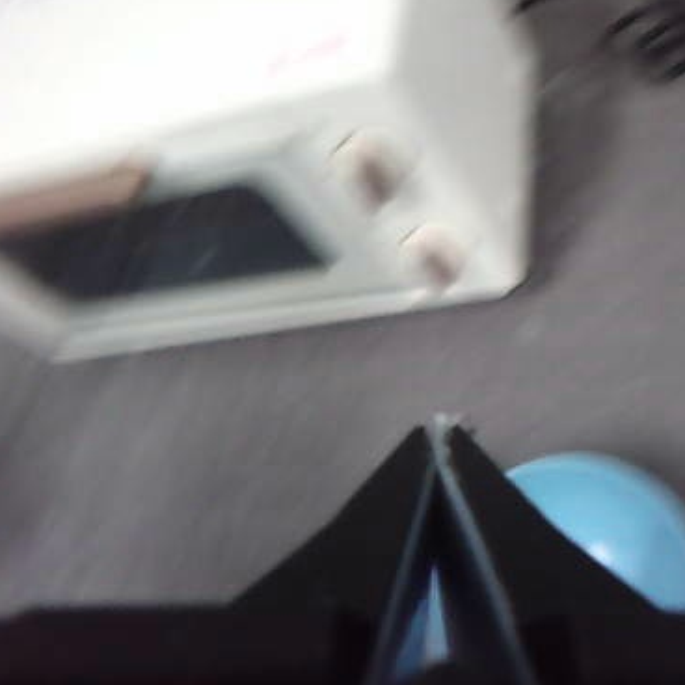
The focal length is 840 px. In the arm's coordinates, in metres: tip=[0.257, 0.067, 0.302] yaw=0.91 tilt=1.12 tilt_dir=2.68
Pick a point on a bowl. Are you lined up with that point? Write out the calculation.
Bowl: at (622, 535)
Where the gripper would land if lowered straight down: below the picture
Gap right in the picture ≈ -0.011 m
Gap up in the picture ≈ 0.099 m
Picture right, in the arm's axes = (cos(yaw), sin(yaw)) = (cos(0.91), sin(0.91)) = (0.614, 0.790)
Picture up, in the arm's axes = (-sin(yaw), cos(yaw)) = (-0.790, 0.614)
Move = gap right · picture right + gap up · picture up = -0.011 · (0.614, 0.790) + 0.099 · (-0.790, 0.614) = (-0.085, 0.052) m
Goal = tip + move = (0.257, 0.067) + (-0.085, 0.052) = (0.172, 0.119) m
Length of the move = √((-0.085)² + 0.052²) = 0.100 m
Lined up (within 0.02 m)? 0.100 ≥ 0.02, so no
